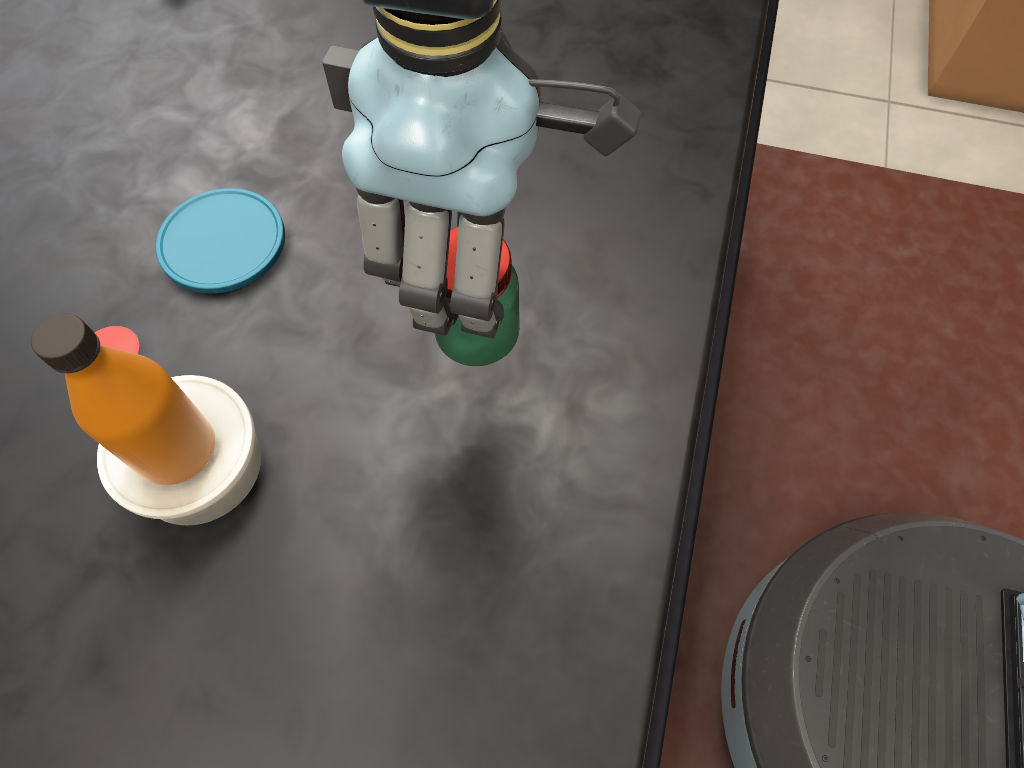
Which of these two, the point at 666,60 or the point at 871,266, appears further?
the point at 871,266

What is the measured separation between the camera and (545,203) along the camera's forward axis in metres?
0.798

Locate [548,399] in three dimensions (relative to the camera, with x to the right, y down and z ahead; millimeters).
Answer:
(34, 14, 693)

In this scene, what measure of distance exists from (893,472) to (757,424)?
280 millimetres

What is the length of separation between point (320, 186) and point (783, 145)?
150.2 cm

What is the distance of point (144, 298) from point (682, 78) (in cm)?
64.4

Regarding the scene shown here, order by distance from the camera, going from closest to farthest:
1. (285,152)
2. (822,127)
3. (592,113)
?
(592,113) → (285,152) → (822,127)

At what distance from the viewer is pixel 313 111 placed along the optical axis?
85.9cm

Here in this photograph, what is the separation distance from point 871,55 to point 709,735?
1838mm

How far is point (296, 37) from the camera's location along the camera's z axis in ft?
3.005

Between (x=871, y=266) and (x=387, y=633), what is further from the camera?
(x=871, y=266)

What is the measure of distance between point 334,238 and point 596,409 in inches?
12.83

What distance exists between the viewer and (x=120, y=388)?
490mm

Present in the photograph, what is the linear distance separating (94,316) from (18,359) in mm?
77

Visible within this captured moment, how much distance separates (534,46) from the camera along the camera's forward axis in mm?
909

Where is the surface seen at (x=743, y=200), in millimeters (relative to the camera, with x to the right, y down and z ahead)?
(267, -211, 865)

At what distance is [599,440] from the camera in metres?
0.674

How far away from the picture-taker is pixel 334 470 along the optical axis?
0.661 metres

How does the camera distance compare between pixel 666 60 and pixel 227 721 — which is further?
pixel 666 60

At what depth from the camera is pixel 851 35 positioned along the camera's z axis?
212.8cm

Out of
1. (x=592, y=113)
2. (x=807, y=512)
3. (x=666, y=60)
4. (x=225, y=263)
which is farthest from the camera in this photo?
(x=807, y=512)

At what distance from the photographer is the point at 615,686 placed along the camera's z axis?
22.85 inches

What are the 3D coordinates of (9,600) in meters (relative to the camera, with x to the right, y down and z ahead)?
(-0.408, 0.176, 0.609)
